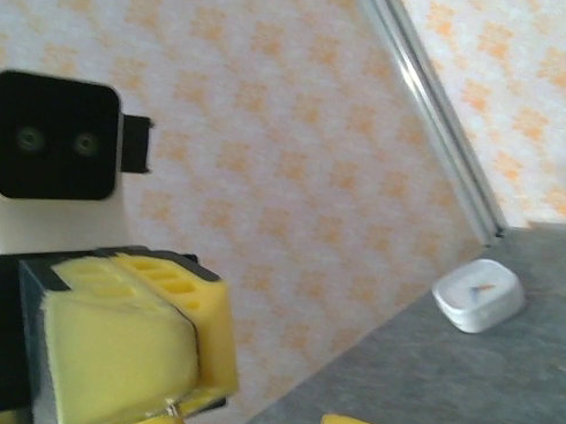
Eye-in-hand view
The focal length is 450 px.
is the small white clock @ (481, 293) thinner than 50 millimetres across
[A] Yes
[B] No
B
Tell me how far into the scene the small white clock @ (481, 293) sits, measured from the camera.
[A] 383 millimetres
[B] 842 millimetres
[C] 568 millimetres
C
